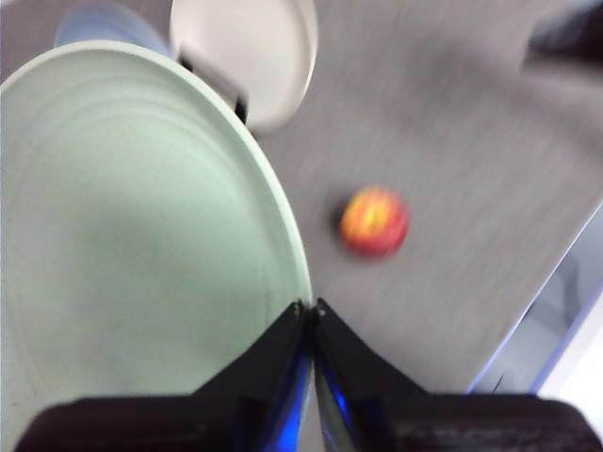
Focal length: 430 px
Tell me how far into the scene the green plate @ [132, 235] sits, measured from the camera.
17.9 cm

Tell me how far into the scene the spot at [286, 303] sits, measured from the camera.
15.2 cm

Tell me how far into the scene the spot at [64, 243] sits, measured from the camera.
19.1 cm

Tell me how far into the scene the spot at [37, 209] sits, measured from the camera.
19.1 cm

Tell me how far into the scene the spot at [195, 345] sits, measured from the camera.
17.6 cm

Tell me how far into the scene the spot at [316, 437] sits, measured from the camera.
41.7 cm

